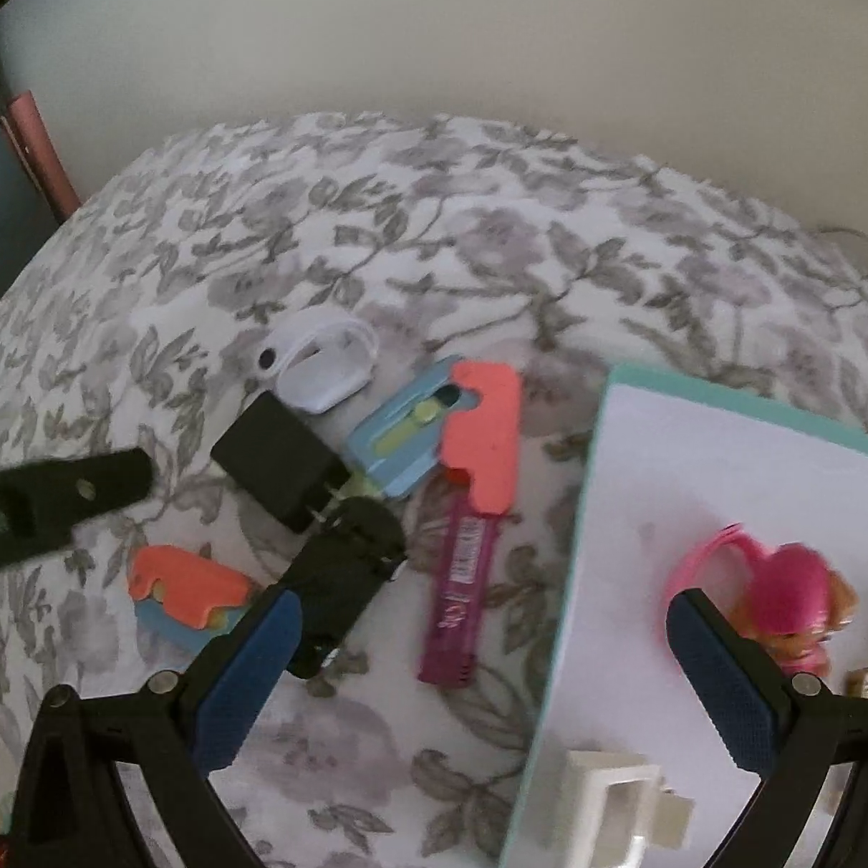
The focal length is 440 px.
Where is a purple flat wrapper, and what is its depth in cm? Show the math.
Position in the image: (461, 586)
Opposite edges: (435, 586), (485, 595)
Size in pixels = sqrt((485 - 435)^2 + (595 - 586)^2) = 51 px
True size ≈ 2.0 cm
Distance = focal length * true size / size in pixels = 440 * 2.0 / 51 = 17.3 cm
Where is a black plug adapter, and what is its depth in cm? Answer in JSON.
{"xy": [276, 452], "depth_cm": 17.2}
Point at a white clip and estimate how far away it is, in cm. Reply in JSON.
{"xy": [609, 814], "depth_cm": 11.3}
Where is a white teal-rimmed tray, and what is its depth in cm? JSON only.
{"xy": [744, 457], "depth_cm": 19.0}
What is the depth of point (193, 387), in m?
0.220
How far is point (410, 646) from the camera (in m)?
0.165
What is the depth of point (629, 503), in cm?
18.4
